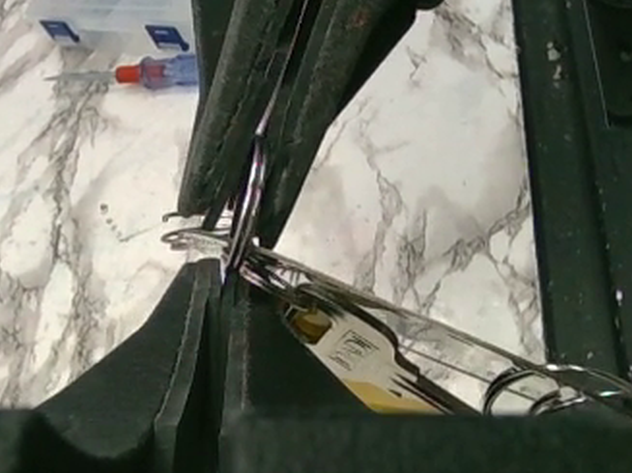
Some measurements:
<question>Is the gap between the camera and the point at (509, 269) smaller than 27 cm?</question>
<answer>no</answer>
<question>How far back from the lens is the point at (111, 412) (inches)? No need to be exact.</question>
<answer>Roughly 3 in from the viewpoint.</answer>
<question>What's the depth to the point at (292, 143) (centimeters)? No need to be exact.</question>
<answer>I'd estimate 12 cm.</answer>
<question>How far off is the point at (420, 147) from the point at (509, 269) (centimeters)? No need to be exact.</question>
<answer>Approximately 10 cm.</answer>
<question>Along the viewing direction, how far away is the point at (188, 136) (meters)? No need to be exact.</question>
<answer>Its depth is about 0.51 m.</answer>
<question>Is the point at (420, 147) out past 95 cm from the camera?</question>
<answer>no</answer>
